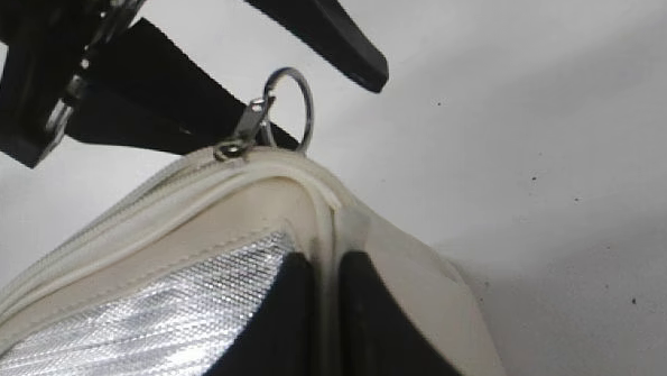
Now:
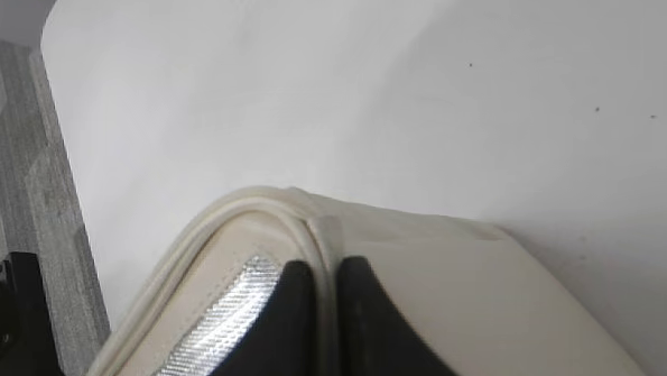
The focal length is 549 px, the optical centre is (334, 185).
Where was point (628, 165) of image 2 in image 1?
[574, 257]
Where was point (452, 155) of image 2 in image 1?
[422, 190]
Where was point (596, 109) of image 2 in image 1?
[564, 199]
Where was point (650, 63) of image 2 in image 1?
[623, 178]
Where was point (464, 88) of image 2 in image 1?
[455, 134]
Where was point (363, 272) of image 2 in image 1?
on the gripper
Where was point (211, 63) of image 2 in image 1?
[214, 11]
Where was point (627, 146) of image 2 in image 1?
[578, 240]
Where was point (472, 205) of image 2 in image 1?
[424, 242]
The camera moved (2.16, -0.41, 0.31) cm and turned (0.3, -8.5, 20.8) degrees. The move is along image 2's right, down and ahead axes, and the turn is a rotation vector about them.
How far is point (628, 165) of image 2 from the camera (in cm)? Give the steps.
Match in image 1: (574, 257)
Lens distortion: small
Corrected for the turn = (574, 257) rotated by (-0.3, 8.5, -20.8) degrees = (689, 153)
Disparity in x = 689 - 628 = 61 px
Pixels from centre = 689 - 334 = 355 px
Depth = (focal length * move right - pixels from centre * move ahead) / disparity = (549 * 2.16 - 355 * 0.31) / 61 = (1185.84 - 110.05) / 61 = 1075.79 / 61 = 17.6 cm
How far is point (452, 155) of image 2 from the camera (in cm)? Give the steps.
Match in image 1: (422, 190)
Lens distortion: small
Corrected for the turn = (422, 190) rotated by (-0.3, 8.5, -20.8) degrees = (503, 145)
Disparity in x = 503 - 452 = 51 px
Pixels from centre = 503 - 334 = 169 px
Depth = (focal length * move right - pixels from centre * move ahead) / disparity = (549 * 2.16 - 169 * 0.31) / 51 = (1185.84 - 52.39) / 51 = 1133.45 / 51 = 22.2 cm
